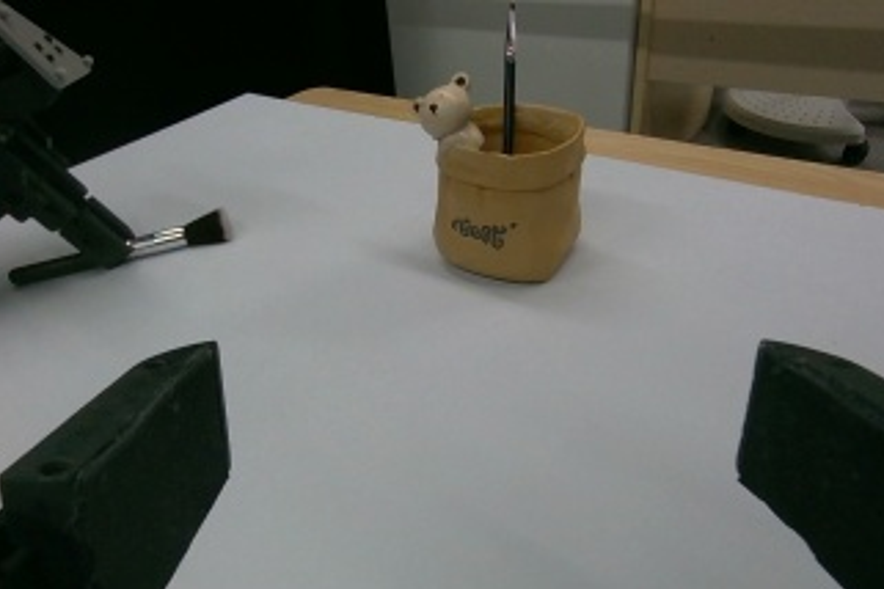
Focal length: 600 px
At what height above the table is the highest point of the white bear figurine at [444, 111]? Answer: Measured up from the table, the highest point of the white bear figurine at [444, 111] is at 4.0 inches.
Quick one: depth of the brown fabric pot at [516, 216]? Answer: The brown fabric pot at [516, 216] lies at roughly 12.0 inches from the camera.
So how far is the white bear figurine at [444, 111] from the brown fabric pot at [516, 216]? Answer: Taking depth into account, the white bear figurine at [444, 111] and the brown fabric pot at [516, 216] are 2.5 inches apart.
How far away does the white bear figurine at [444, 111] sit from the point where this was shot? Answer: From the viewpoint of this photo, the white bear figurine at [444, 111] is 11.6 inches away.
